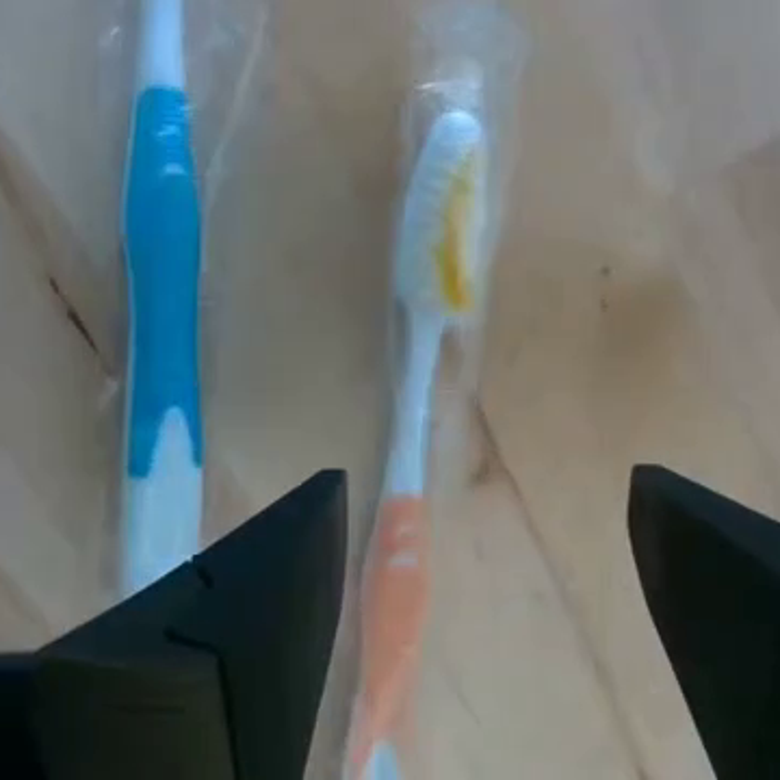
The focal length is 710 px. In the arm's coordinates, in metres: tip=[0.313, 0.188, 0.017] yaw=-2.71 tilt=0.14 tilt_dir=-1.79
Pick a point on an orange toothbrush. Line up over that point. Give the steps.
Orange toothbrush: pixel (406, 469)
Where the gripper would land: (480, 447)
Gap right in the image ~ -0.015 m
Gap up in the image ~ -0.003 m
Image right, in the arm's axes = (cos(yaw), sin(yaw)) = (cos(-2.71), sin(-2.71)) = (-0.908, -0.418)
Image up, in the arm's axes = (-sin(yaw), cos(yaw)) = (0.418, -0.908)
Move = gap right * image right + gap up * image up = -0.015 * (-0.908, -0.418) + (-0.003) * (0.418, -0.908) = (0.012, 0.009) m
Goal = tip + move = (0.313, 0.188) + (0.012, 0.009) = (0.325, 0.197) m
Length of the move = sqrt(0.012**2 + 0.009**2) = 0.015 m
Lined up before the move (within 0.02 m)? 0.015 < 0.02, so yes
